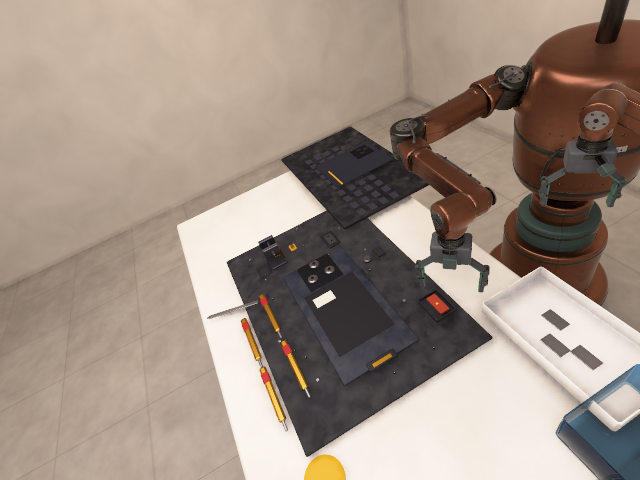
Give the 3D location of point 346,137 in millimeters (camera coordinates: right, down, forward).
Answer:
(142, -547, 1937)

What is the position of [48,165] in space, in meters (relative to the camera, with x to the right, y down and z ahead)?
(-2.060, -0.565, 2.752)

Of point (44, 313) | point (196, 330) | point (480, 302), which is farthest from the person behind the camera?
point (44, 313)

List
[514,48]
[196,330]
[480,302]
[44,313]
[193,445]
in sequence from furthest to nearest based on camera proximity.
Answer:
1. [44,313]
2. [514,48]
3. [196,330]
4. [193,445]
5. [480,302]

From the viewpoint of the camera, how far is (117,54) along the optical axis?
256.6cm

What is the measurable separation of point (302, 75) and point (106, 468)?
3075 mm

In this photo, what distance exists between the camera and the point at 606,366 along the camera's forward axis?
0.86 m

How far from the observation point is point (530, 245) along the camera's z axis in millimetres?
1515

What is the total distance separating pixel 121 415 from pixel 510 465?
1936 mm

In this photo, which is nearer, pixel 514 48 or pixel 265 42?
pixel 514 48

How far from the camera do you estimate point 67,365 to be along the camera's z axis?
2.30 metres

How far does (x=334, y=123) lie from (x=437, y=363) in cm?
303.2

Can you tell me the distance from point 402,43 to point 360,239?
2.86m

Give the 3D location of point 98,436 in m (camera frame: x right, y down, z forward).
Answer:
(-1.156, 1.026, 1.894)

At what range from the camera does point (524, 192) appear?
7.881ft

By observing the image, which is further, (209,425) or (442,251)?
(209,425)

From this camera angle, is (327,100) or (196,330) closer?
(196,330)

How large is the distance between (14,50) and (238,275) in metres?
2.32

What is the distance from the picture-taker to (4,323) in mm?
2758

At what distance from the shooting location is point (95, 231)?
3.17 metres

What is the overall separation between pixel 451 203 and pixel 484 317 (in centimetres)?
43.0

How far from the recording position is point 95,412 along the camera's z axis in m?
2.00

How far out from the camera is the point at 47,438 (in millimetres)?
1959
